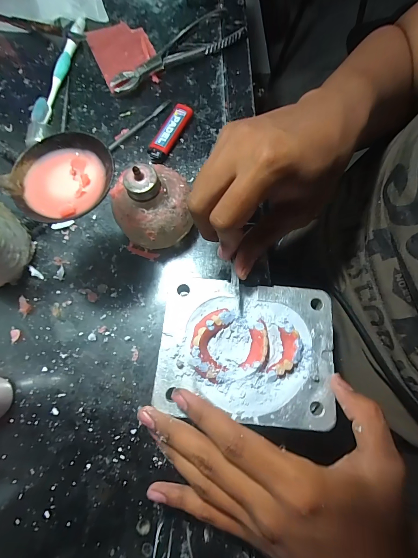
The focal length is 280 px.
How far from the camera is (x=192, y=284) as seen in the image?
0.241m

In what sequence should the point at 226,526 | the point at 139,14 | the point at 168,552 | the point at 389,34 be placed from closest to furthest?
the point at 226,526 → the point at 168,552 → the point at 389,34 → the point at 139,14

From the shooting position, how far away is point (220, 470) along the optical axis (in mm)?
179

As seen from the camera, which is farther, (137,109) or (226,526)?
(137,109)

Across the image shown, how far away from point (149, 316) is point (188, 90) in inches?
11.15

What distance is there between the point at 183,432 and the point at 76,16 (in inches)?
20.25

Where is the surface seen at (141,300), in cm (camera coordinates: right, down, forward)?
(-6.7, 2.1, 27.5)

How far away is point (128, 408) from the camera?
248 mm

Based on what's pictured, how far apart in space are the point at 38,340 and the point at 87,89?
0.309 m

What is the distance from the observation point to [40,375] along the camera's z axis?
257 millimetres

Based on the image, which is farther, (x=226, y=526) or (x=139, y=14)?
(x=139, y=14)

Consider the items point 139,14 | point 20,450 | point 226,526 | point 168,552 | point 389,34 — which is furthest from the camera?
point 139,14

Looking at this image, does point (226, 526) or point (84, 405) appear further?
point (84, 405)

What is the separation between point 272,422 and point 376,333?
0.141 metres

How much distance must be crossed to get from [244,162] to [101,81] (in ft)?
0.986

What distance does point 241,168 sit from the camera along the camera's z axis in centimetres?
17.4

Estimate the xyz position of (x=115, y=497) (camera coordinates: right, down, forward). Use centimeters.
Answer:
(-7.6, 17.8, 22.8)

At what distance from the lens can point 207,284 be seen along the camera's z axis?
241 millimetres

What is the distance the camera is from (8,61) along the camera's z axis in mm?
367

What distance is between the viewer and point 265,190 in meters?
0.173

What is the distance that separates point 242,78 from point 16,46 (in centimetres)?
30.5

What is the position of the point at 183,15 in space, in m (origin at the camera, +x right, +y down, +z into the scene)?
(-0.036, -0.370, 0.394)

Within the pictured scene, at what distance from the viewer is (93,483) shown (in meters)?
0.231
